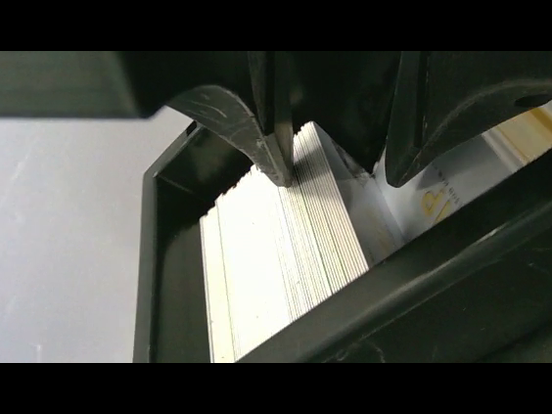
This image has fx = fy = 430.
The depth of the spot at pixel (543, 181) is seven centimetres.
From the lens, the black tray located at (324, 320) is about nine centimetres away.
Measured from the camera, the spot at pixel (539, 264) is ten centimetres away.
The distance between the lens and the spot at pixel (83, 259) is twenty-six centimetres.
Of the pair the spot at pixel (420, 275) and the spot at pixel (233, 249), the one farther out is the spot at pixel (233, 249).
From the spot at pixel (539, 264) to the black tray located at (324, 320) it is six centimetres.
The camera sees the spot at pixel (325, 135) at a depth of sixteen centimetres.
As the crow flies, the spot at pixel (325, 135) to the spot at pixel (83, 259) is seventeen centimetres.
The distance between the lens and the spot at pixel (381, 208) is fifteen centimetres.
